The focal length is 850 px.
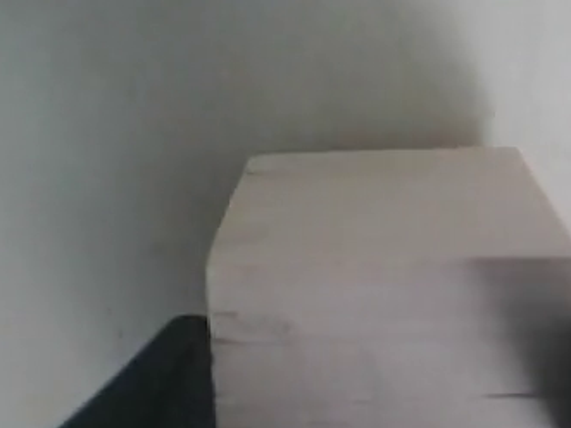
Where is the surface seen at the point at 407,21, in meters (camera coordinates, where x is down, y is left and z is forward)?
(-0.036, -0.023, 0.157)

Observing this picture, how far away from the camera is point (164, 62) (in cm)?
16.3

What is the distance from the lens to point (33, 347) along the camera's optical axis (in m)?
0.184

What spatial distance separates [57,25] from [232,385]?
91mm

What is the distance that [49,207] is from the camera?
174mm

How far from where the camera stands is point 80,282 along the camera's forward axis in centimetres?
17.9

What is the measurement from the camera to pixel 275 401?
0.098m

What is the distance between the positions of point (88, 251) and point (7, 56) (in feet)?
0.134

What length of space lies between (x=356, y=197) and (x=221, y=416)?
0.048 metres

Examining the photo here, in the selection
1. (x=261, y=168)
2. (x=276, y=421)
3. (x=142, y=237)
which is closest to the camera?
(x=276, y=421)

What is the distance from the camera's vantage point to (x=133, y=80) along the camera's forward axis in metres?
0.165

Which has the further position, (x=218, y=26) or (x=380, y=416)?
(x=218, y=26)

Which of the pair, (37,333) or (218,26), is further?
(37,333)

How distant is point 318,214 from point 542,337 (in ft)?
0.119

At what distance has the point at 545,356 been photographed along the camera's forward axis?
99 millimetres

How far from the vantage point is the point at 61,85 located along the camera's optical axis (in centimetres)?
16.6

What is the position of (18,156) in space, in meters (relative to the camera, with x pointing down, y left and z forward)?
(-0.011, 0.051, 0.171)

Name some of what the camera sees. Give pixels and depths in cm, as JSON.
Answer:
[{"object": "tabletop", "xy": [42, 18], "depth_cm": 16.2}]
